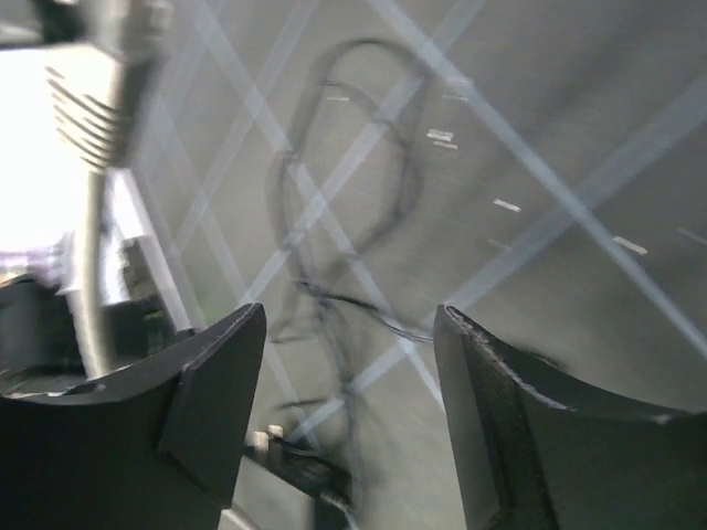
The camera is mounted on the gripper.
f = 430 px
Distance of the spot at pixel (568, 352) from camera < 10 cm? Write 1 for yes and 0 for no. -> 0
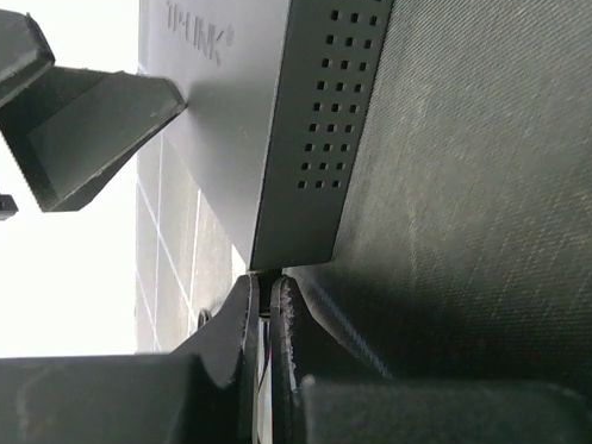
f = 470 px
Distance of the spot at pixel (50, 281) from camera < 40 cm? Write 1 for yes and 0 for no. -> 0
